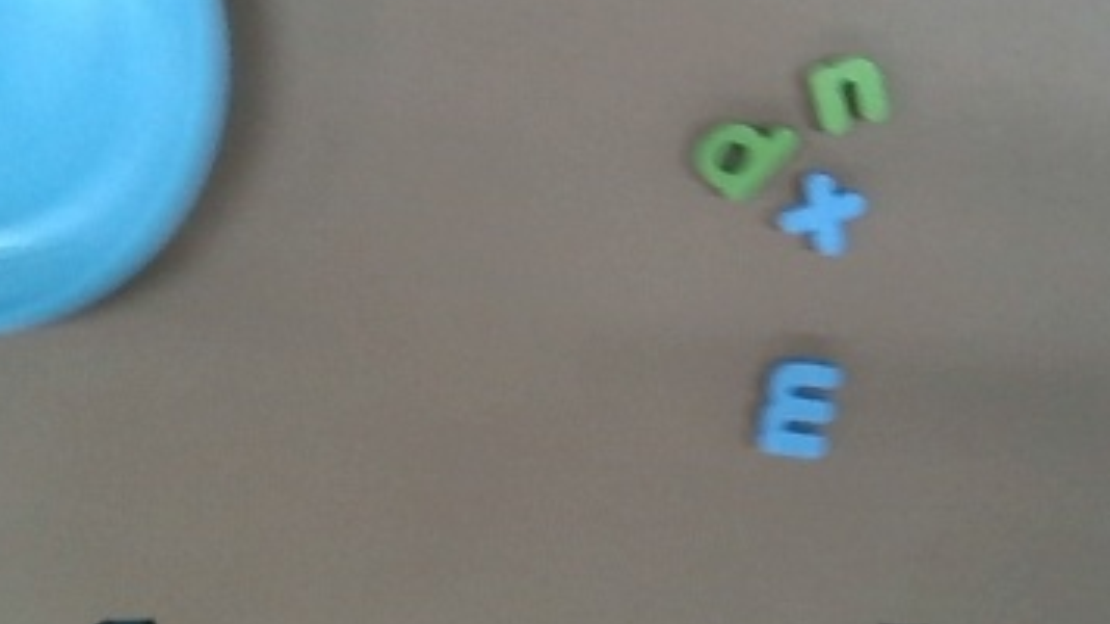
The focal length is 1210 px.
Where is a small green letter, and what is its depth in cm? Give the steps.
Location: (740, 154)
Edge pixels: (708, 184), (763, 129)
Size in the image = √((763 − 708)² + (184 − 129)²) = 78 px
Actual size ≈ 2.7 cm
Distance from the camera = focal length × actual size / size in the image = 1210 × 2.7 / 78 = 41.9 cm
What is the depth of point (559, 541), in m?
0.46
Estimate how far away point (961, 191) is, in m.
0.44
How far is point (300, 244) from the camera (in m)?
0.43
